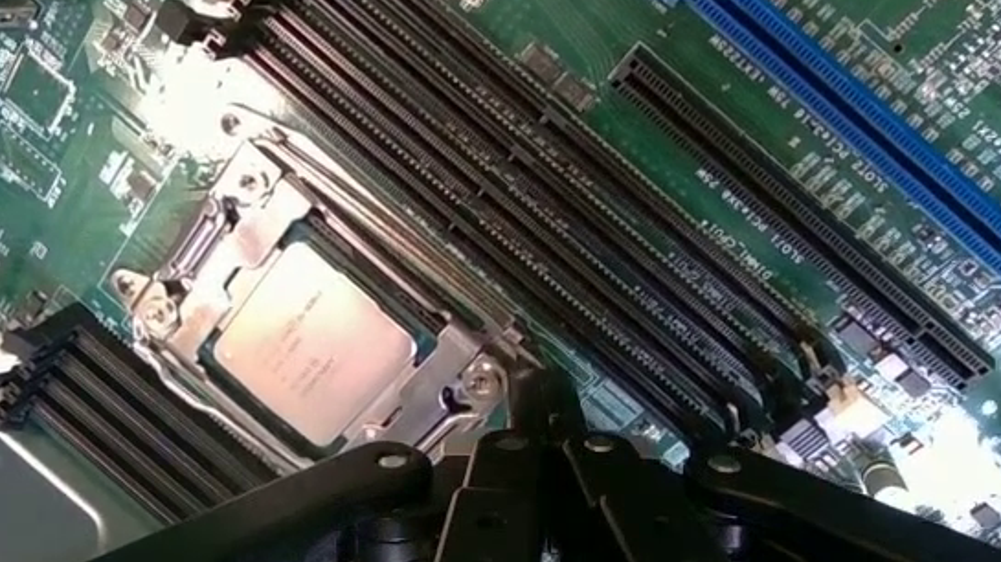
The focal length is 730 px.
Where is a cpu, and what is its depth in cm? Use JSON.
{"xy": [309, 335], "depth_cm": 16.8}
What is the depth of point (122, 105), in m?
0.172
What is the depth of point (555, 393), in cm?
13.8
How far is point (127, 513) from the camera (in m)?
0.209
